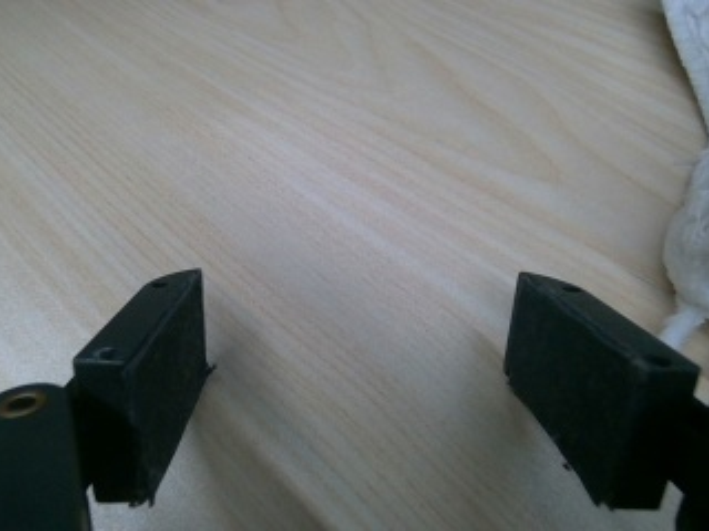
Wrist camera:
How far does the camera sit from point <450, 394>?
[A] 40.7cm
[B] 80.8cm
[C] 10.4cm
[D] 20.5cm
C
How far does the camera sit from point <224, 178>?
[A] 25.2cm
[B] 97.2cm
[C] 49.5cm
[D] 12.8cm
D
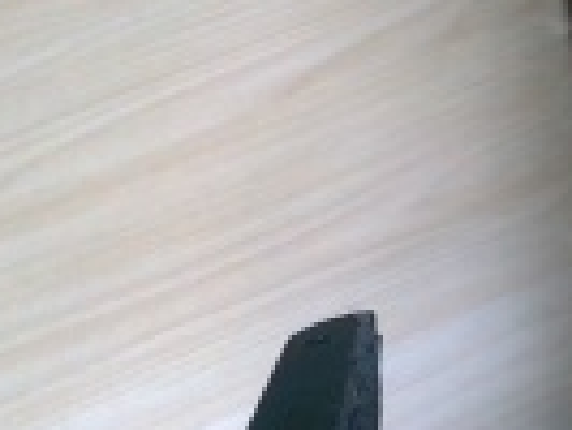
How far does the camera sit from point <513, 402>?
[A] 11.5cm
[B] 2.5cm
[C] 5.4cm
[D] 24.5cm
D
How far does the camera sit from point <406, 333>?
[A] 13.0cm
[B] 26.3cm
B
